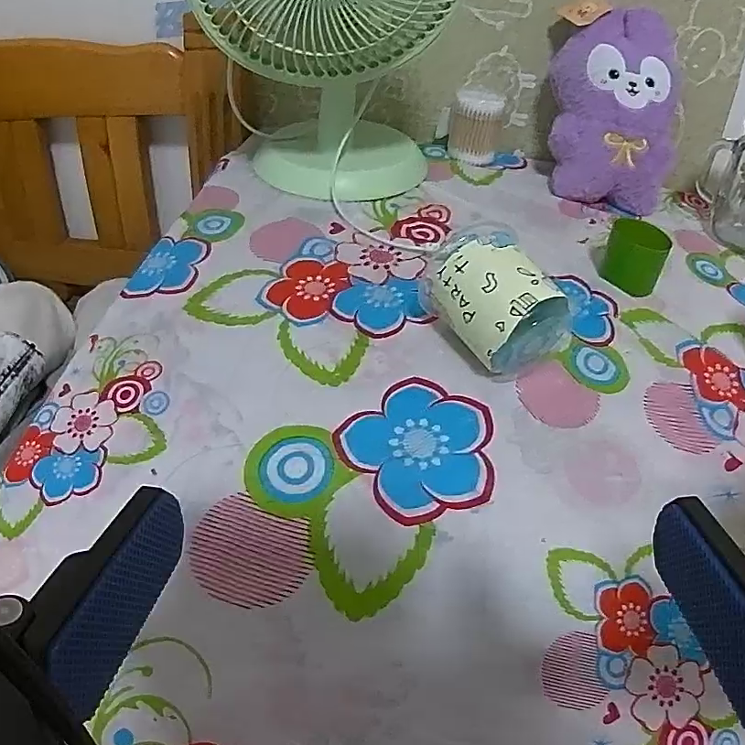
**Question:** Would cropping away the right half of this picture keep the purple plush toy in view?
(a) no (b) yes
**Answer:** a

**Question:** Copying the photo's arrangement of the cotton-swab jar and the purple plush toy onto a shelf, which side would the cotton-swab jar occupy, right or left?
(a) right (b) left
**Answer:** b

